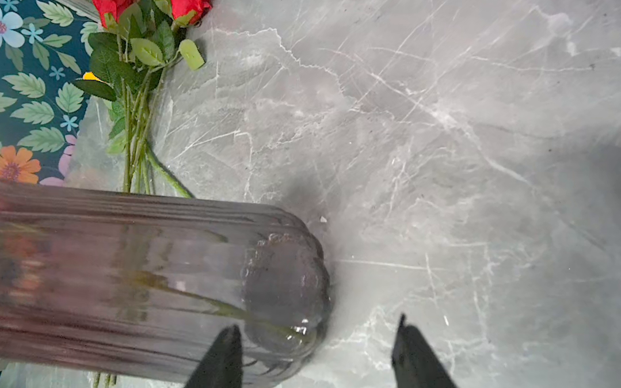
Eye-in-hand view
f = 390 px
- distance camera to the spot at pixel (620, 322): 159 millimeters
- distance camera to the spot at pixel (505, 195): 195 millimeters
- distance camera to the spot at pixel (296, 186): 295 millimeters
